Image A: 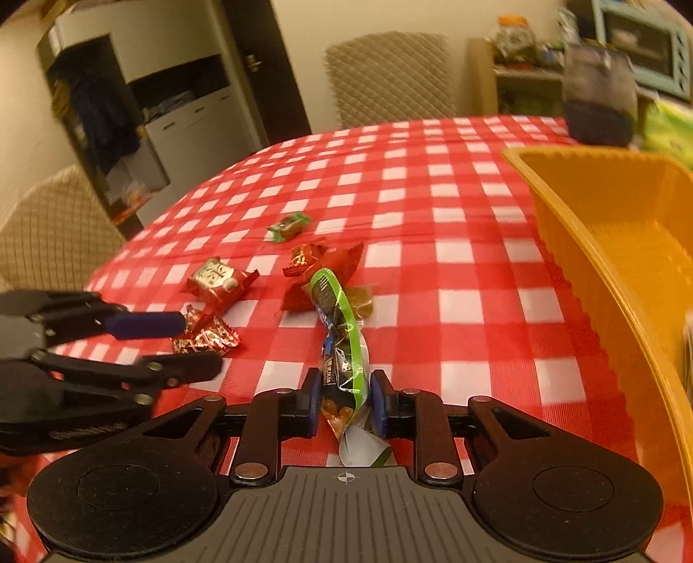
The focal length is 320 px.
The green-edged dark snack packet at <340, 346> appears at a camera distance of 14.3 cm.
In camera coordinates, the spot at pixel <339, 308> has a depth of 15.0 cm.
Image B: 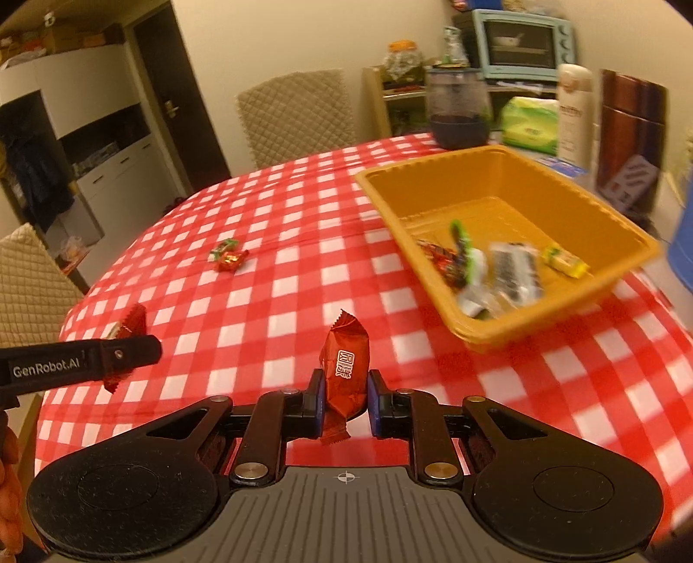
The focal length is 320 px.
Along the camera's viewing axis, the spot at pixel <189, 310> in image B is 35.1 cm out.
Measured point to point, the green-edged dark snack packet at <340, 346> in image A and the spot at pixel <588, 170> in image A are 24.1 cm apart.
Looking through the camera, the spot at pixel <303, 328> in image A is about 21.7 cm away.
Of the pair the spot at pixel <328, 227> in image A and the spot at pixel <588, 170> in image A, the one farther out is the spot at pixel <328, 227> in image A.
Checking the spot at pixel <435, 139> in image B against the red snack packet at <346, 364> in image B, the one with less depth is the red snack packet at <346, 364> in image B.
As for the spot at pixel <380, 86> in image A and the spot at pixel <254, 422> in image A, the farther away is the spot at pixel <380, 86> in image A.
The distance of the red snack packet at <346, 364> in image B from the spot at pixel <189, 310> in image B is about 28.4 cm.
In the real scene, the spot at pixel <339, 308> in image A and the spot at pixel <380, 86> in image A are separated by 107.1 cm, point to point.
